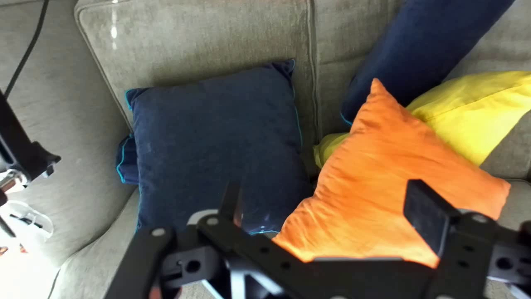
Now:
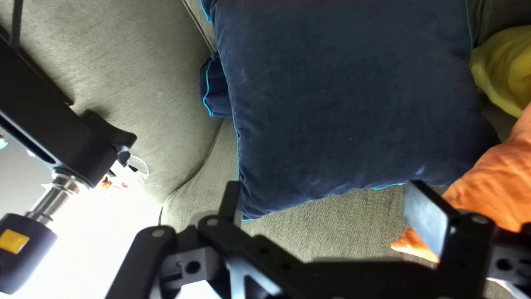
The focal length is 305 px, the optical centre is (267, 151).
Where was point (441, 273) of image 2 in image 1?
on the gripper
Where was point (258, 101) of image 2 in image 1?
[157, 166]
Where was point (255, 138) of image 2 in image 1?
[151, 192]
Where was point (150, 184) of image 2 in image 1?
[52, 244]
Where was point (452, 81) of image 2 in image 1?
[283, 158]
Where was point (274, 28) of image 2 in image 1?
[173, 117]
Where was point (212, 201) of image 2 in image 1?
[111, 258]
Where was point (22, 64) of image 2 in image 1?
[11, 113]
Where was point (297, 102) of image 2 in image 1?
[184, 167]
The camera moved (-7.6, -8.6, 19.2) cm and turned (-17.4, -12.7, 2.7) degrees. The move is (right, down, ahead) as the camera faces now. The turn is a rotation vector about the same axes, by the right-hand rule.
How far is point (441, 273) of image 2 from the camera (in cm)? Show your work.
Match in image 1: it moves with the camera, so can't triangulate
Depth: about 7.9 cm
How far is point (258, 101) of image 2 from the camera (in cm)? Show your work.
Match in image 1: (157, 166)
Lens distortion: small
Corrected for the turn = (157, 166) rotated by (17.4, 12.7, -2.7) degrees = (226, 77)
Disparity in x = 226 - 258 = -32 px
Pixels from centre = 226 - 267 = -41 px
Depth = (focal length * move right - pixels from centre * move ahead) / disparity = (305 * (-7.6) - (-41) * 19.2) / (-32) = (-2318 - (-787.2)) / (-32) = -1530.8 / (-32) = 47.8 cm
